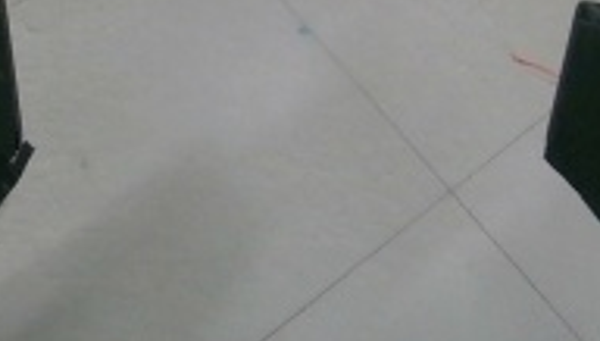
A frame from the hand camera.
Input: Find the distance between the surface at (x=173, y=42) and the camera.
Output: 6.0 inches
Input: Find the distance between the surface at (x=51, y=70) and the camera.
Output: 5.7 inches
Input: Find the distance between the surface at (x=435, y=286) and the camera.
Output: 5.7 inches
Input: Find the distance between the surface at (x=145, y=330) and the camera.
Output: 5.1 inches
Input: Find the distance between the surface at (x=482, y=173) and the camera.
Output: 6.2 inches
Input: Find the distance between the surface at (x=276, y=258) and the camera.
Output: 5.5 inches
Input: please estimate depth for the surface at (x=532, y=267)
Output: 5.9 inches
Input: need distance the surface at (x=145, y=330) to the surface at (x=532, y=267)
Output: 3.2 inches
